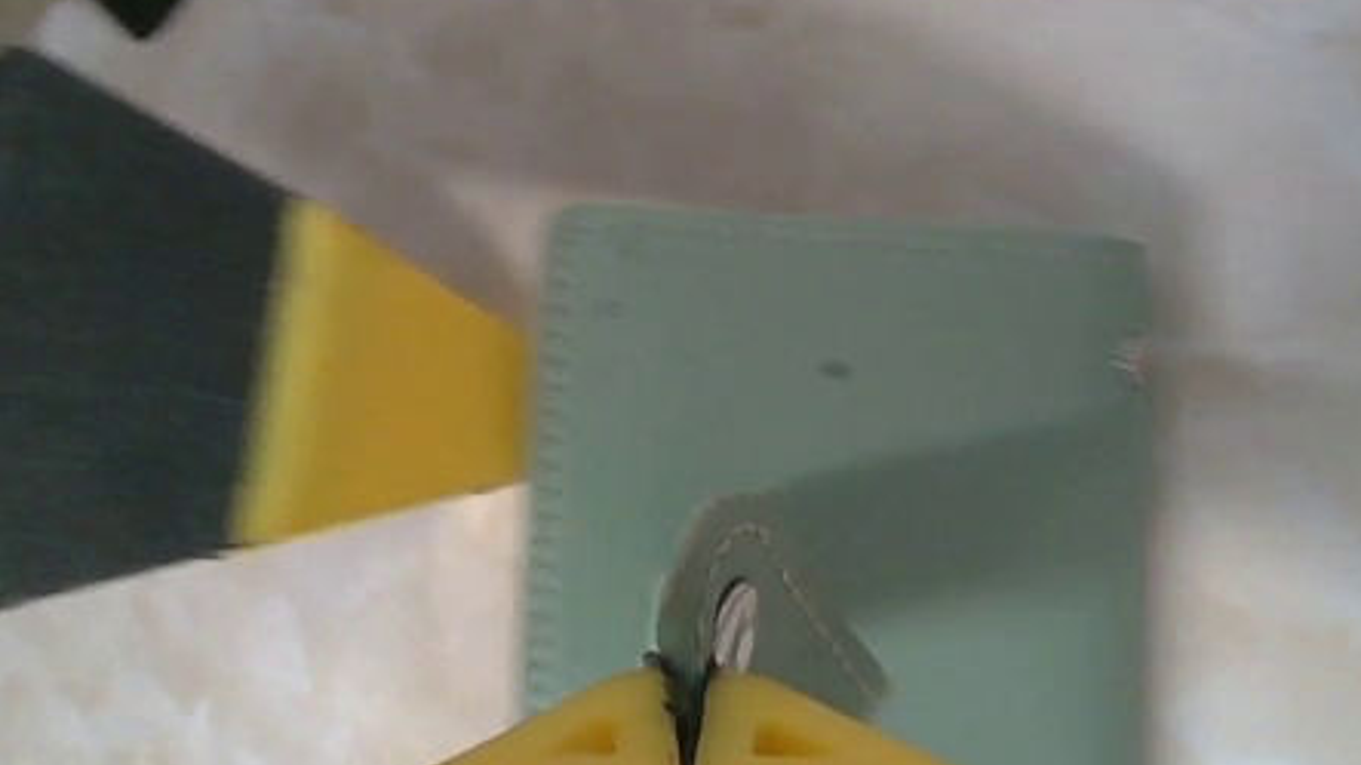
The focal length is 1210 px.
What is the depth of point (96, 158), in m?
0.123
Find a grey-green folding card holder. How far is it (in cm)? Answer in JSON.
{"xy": [920, 388], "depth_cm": 16.5}
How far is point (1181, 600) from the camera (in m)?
0.161
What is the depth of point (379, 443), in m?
0.134
